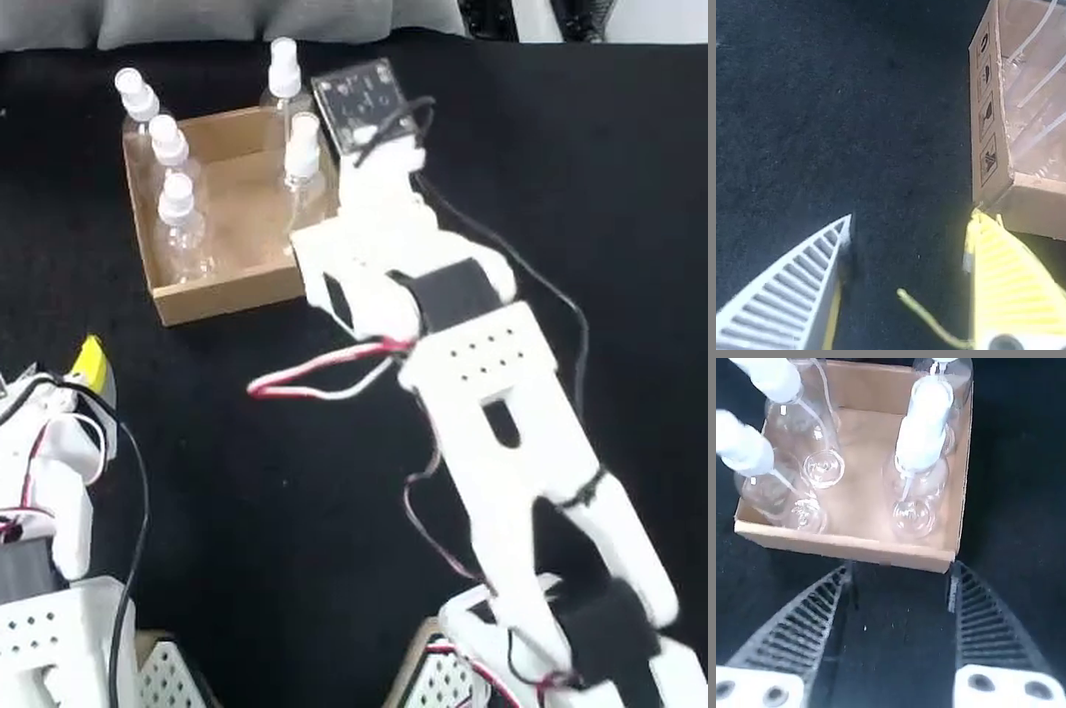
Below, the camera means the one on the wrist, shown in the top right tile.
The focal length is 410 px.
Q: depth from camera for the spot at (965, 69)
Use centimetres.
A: Around 30.2 cm.
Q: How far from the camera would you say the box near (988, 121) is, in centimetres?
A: Around 24.0 cm.
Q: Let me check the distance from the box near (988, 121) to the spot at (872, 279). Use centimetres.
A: Around 11.2 cm.
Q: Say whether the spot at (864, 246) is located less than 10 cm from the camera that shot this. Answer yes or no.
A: No.
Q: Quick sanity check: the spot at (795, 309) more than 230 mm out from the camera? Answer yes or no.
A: No.
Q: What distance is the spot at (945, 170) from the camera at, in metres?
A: Around 0.251 m.
